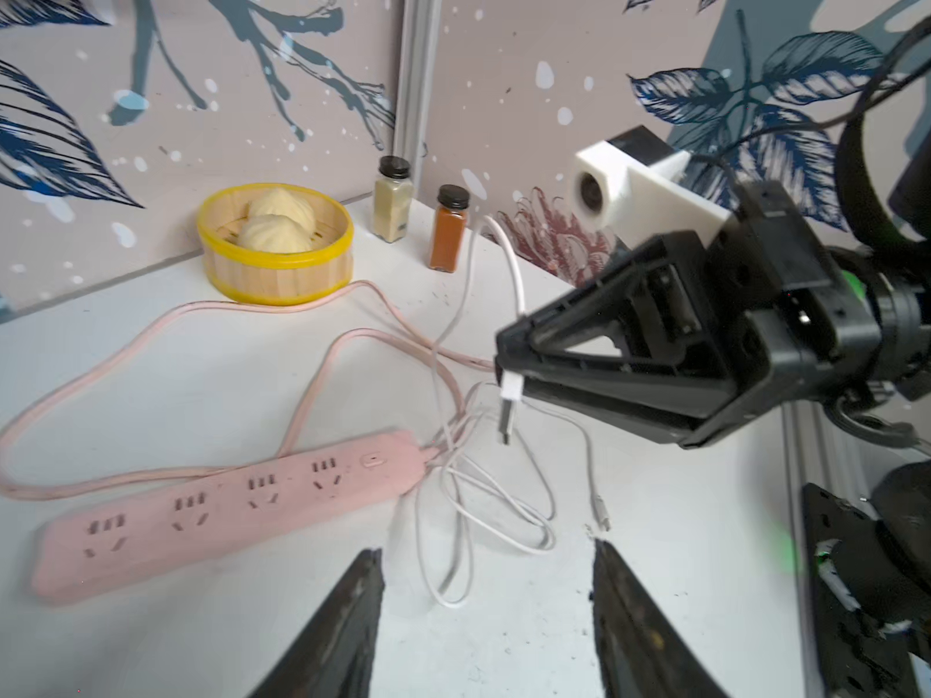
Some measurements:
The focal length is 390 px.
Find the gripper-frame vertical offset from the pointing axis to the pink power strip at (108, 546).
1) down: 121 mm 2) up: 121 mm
1

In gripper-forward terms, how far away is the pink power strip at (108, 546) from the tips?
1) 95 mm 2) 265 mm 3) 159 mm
1

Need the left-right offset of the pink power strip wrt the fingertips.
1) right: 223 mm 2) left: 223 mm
2

